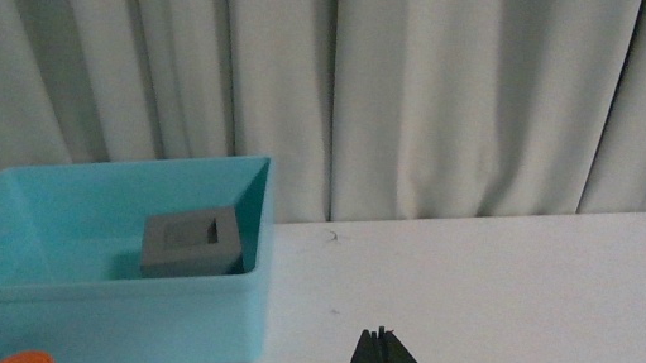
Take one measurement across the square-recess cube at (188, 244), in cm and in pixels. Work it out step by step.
Physical size ≈ 8.8 cm
Edges: (142, 250), (238, 238)
Apparent size = √((238 − 142)² + (250 − 238)²) = 97 px
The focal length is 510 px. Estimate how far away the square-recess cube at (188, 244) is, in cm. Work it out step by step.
Distance from the camera = focal length × physical size ÷ apparent size = 510 × 8.8 ÷ 97 = 46.3 cm
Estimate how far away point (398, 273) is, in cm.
56.3
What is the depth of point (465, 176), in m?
0.631
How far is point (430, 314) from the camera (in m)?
0.506
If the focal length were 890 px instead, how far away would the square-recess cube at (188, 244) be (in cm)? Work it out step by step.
Distance from the camera = focal length × physical size ÷ apparent size = 890 × 8.8 ÷ 97 = 80.7 cm
